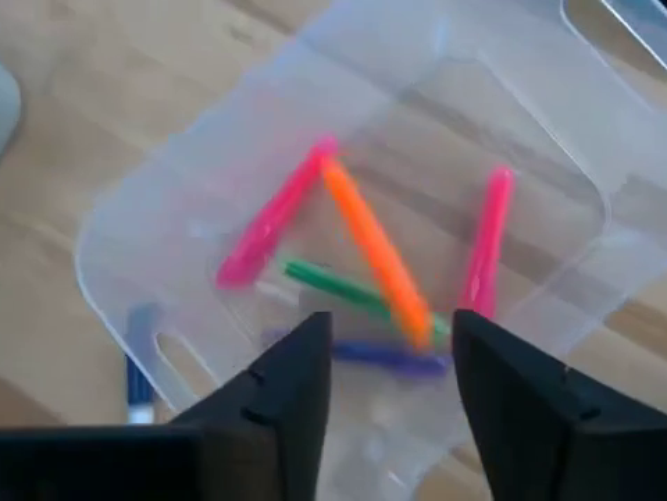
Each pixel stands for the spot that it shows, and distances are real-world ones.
range the point at (371, 92) to the point at (317, 155): 0.042 meters
the point at (386, 454) depth value: 0.210 meters
the point at (452, 270) camera range: 0.213 meters
real distance the point at (452, 270) to the point at (550, 170): 0.067 meters
the point at (550, 170) range from camera: 0.211 meters
real distance the point at (386, 454) to the point at (575, 132): 0.177 meters
